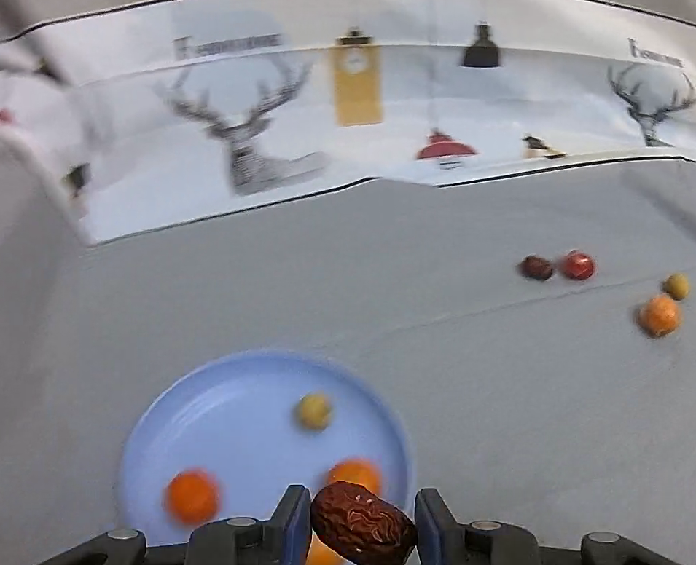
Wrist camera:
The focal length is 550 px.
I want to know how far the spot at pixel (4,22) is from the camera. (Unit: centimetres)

Around 52.4 centimetres

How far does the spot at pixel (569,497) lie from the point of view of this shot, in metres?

Around 0.348 metres

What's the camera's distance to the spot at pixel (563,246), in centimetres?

Around 55.9 centimetres

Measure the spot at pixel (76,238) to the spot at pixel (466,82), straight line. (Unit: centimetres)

Around 51.5 centimetres

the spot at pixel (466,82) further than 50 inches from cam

No

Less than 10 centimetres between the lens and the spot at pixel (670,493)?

No

